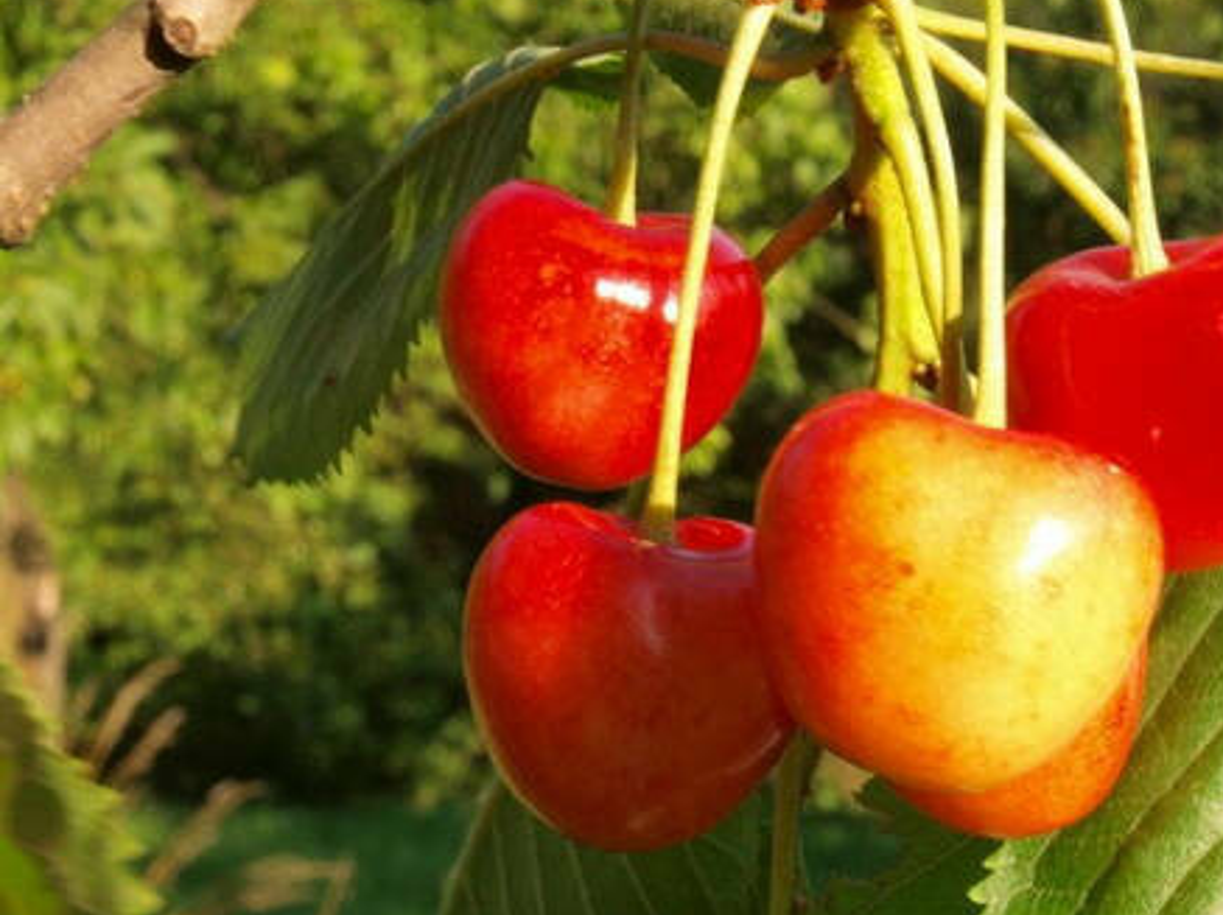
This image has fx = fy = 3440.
| measured distance the cherry near 947,589 to the cherry stem near 698,267 | 1.3 inches |
| the cherry near 947,589 width (real) | 0.8 inches |
| the cherry stem near 698,267 camera depth | 8.0 inches |
| the cherry near 947,589 observed depth | 7.0 inches |
